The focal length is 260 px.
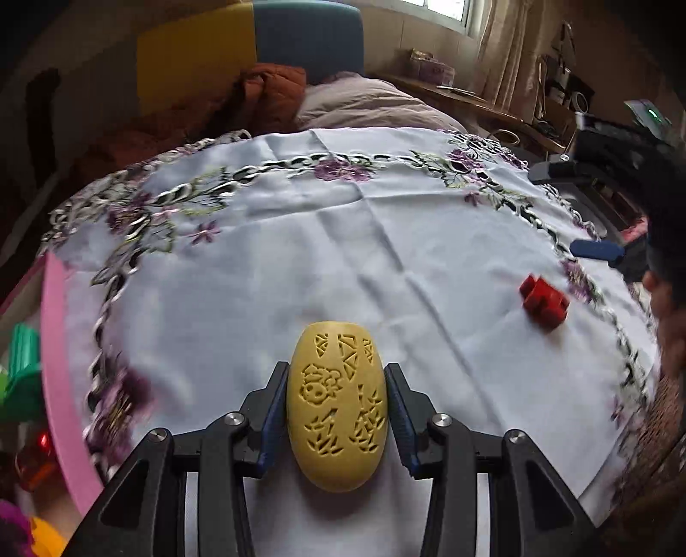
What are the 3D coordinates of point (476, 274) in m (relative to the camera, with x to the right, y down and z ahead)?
(0.104, -0.018, 0.177)

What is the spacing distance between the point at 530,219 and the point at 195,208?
356 millimetres

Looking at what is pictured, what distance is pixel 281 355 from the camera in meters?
0.129

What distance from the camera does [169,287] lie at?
14.4 cm

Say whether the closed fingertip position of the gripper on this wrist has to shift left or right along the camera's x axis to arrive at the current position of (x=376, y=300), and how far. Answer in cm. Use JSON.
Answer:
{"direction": "right", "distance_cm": 2.4}

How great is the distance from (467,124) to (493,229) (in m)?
0.899

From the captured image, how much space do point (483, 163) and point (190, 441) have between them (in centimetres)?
44.9

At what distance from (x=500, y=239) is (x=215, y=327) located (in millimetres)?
243

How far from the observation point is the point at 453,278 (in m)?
0.172

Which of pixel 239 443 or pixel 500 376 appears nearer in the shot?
pixel 239 443

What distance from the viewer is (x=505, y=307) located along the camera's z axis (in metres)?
0.160

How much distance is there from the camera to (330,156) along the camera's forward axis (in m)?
0.263

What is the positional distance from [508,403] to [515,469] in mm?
84

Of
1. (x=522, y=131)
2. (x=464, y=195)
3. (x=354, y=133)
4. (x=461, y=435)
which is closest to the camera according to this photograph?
(x=461, y=435)

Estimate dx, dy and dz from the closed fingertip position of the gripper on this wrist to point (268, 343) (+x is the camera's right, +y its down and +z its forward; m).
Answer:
(-0.035, -0.012, 0.001)

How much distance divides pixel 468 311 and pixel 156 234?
240 mm

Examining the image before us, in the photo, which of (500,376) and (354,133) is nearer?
(500,376)

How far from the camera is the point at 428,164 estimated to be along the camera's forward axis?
0.280m

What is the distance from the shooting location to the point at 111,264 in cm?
15.8

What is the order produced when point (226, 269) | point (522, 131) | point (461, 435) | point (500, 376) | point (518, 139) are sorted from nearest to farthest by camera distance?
point (461, 435), point (500, 376), point (226, 269), point (518, 139), point (522, 131)

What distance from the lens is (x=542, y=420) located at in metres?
0.110

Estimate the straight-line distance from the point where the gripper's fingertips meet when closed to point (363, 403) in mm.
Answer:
41

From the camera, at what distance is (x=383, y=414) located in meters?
0.093

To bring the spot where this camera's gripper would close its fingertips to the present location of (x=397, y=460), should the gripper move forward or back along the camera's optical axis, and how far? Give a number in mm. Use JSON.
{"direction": "back", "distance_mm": 30}

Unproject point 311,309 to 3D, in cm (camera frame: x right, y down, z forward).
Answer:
(-1.4, 0.6, 14.7)

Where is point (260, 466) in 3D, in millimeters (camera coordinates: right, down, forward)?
(-22, 47, 61)

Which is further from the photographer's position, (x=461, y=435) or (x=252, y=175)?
(x=252, y=175)
